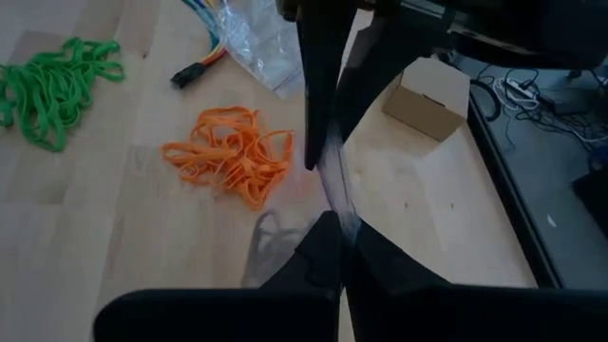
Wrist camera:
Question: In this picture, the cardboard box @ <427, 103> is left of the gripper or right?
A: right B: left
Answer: A

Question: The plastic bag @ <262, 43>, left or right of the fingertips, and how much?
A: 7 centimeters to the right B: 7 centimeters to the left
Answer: B

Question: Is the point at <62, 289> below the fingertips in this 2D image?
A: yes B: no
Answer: A

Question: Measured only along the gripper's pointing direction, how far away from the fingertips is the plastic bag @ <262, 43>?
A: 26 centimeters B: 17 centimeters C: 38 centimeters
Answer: C

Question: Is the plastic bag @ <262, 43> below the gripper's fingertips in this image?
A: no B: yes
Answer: A

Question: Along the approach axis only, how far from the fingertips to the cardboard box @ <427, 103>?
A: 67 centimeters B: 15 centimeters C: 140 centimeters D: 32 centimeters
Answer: D

